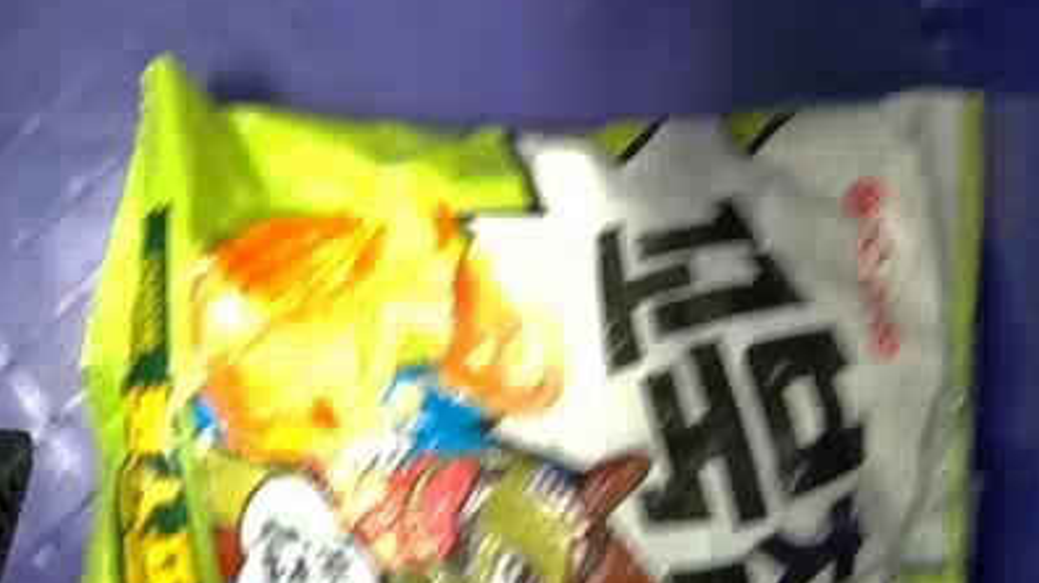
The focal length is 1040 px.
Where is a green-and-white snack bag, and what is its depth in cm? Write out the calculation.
Pixel: (515, 418)
Edge pixels: (88, 404), (971, 440)
Apparent span = √((971 - 88)² + (440 - 404)²) = 884 px
True span ≈ 23.0 cm
Distance = focal length · true span / apparent span = 1040 · 23.0 / 884 = 27.1 cm
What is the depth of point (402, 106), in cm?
31.6
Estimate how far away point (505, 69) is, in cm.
31.2
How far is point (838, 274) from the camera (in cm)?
25.1
